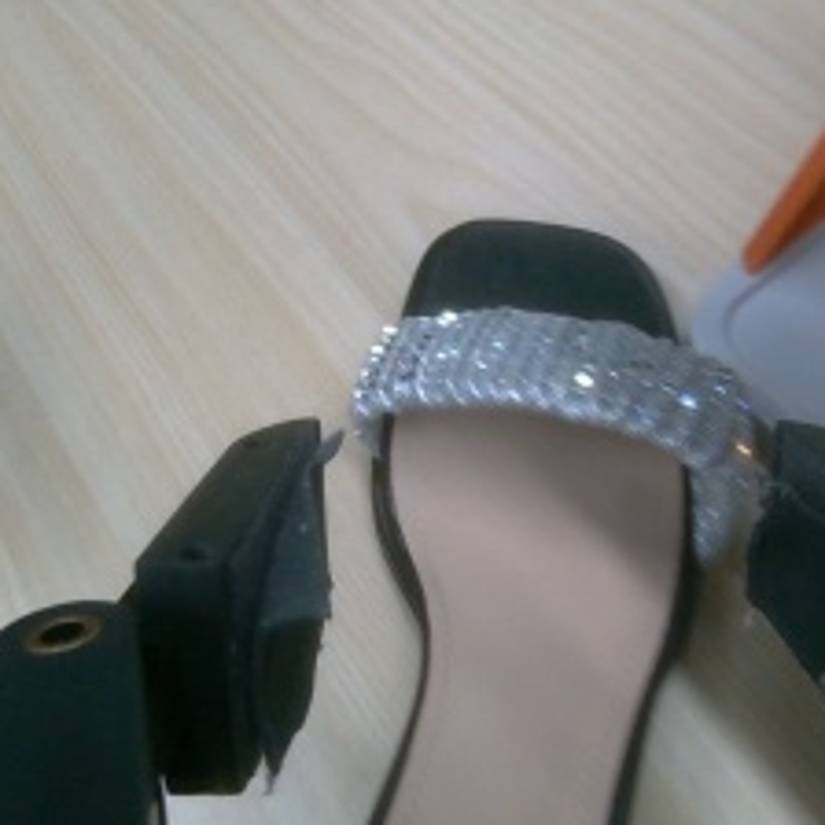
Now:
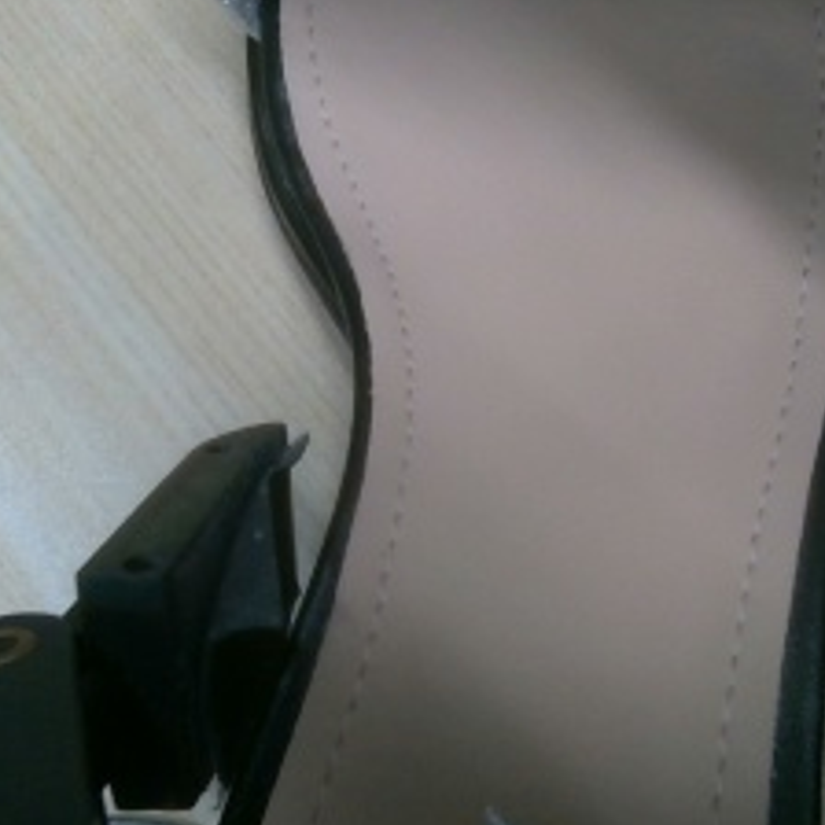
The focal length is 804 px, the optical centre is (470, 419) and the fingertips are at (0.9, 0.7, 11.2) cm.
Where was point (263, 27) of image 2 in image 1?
[381, 451]
